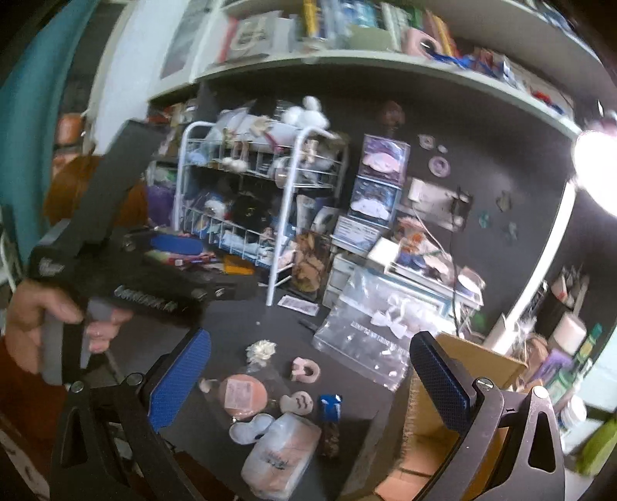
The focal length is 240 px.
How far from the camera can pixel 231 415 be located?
0.802ft

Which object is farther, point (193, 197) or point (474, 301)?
point (193, 197)

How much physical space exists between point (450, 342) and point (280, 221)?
1.090 feet

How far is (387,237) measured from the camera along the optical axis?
1.492 feet

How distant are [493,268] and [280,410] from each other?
1.858 feet

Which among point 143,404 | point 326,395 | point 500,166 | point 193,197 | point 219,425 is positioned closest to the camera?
point 143,404

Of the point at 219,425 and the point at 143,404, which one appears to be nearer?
the point at 143,404

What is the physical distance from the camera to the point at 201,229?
0.554 metres

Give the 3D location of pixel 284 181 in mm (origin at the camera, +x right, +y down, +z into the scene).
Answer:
(-40, -139, 393)

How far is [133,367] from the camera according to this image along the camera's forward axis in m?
0.260

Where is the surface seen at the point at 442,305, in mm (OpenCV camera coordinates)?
(254, 82, 393)

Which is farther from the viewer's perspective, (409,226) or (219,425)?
(409,226)

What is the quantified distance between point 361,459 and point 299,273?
407mm

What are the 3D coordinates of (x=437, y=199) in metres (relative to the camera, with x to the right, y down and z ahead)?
(0.314, -0.152, 0.503)

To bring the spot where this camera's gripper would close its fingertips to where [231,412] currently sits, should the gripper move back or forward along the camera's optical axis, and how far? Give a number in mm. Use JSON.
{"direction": "forward", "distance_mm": 115}

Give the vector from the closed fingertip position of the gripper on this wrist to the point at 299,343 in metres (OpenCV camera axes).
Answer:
(-0.015, 0.108, 0.279)

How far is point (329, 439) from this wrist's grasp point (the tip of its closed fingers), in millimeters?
208

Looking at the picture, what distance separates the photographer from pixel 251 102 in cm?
45.7

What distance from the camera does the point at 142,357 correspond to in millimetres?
283

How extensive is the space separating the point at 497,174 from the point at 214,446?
2.414ft

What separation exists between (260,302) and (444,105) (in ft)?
1.962

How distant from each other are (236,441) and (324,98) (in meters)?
0.735

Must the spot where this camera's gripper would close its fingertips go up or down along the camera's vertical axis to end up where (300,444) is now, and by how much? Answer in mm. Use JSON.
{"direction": "down", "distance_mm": 179}

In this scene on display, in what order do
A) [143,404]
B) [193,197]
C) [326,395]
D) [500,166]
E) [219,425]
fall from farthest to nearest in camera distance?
1. [193,197]
2. [500,166]
3. [326,395]
4. [219,425]
5. [143,404]

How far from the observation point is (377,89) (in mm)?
410

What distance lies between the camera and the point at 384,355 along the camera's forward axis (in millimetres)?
374

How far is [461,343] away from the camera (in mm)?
196
